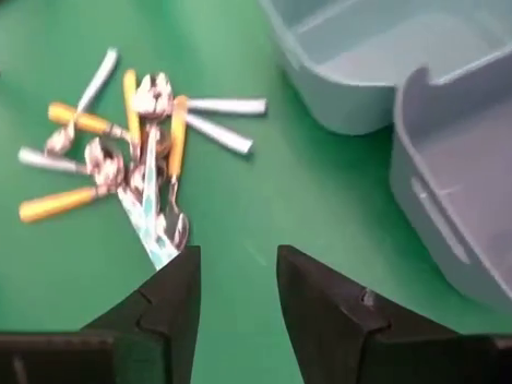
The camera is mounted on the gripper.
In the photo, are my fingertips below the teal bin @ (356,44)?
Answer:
yep
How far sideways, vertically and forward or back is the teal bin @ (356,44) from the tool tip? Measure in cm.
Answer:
14.4 cm to the right, 7.9 cm up, 30.0 cm forward
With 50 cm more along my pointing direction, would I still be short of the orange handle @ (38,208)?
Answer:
nope
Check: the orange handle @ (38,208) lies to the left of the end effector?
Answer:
yep
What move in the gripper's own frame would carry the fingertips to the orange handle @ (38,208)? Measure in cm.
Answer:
20.5 cm to the left, 9.7 cm down, 28.3 cm forward
